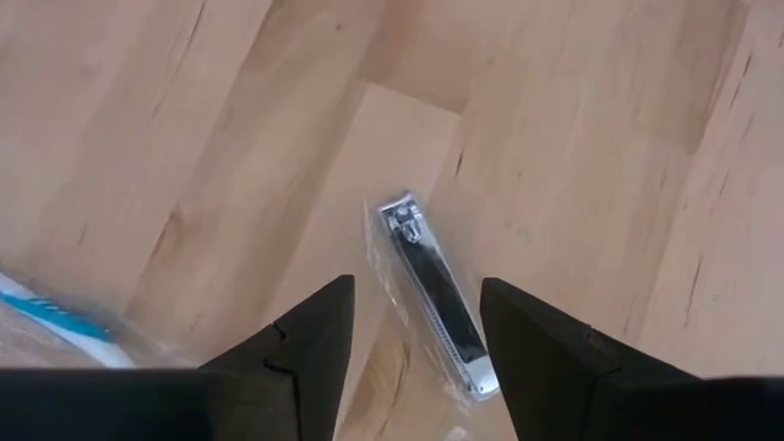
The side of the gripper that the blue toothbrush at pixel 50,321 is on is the left.
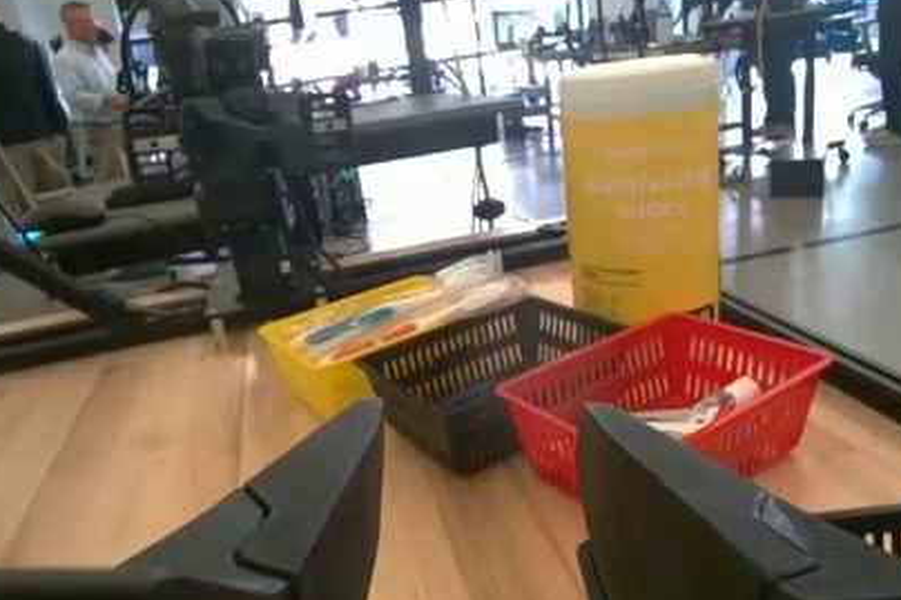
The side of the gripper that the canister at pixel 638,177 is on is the right.
